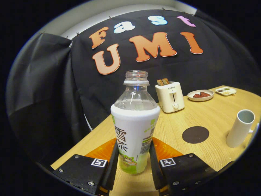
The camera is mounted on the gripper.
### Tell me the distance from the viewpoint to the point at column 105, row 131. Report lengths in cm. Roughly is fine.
Around 42 cm

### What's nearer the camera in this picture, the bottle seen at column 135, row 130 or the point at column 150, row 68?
The bottle seen at column 135, row 130

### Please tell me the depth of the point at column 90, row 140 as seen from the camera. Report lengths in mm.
Around 344 mm

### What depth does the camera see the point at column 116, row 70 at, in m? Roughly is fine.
Around 0.70 m

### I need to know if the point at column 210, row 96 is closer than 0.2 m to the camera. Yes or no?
No

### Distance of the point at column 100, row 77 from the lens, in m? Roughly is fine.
Around 0.76 m

